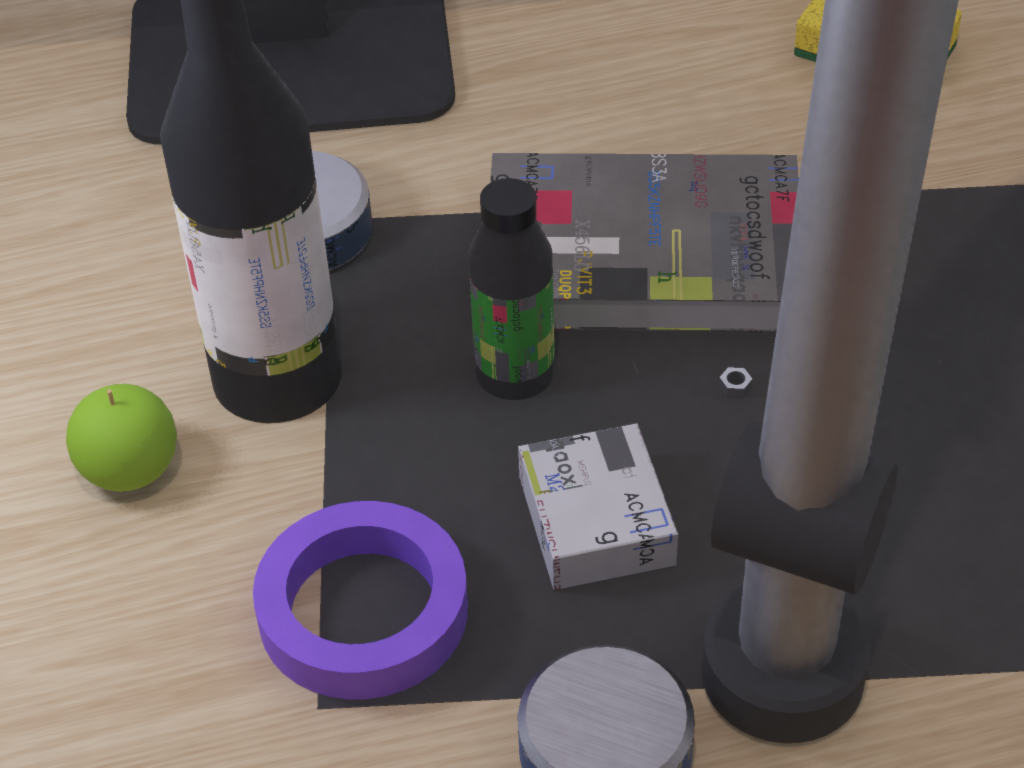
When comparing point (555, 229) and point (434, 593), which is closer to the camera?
point (434, 593)

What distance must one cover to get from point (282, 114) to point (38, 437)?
262 millimetres

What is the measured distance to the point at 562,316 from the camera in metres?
1.137

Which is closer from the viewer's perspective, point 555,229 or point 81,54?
point 555,229

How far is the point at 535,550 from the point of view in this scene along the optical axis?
1.031 metres

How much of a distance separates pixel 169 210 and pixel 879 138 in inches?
24.54

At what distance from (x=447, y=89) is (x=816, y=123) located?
0.588 meters

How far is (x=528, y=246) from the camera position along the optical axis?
1031 mm

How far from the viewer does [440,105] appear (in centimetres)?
127.5

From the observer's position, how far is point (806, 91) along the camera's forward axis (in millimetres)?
1289

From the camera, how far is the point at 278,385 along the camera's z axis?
1.077 meters

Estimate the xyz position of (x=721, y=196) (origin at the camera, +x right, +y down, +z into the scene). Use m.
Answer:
(0.129, -0.115, 1.181)

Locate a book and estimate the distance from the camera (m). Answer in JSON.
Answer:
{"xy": [663, 237], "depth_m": 1.157}

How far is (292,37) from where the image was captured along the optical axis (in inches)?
52.20

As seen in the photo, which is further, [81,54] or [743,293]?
[81,54]

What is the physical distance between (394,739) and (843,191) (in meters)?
0.381

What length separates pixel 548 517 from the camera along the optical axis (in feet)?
3.315

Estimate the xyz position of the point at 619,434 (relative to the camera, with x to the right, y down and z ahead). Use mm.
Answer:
(59, 28, 1048)
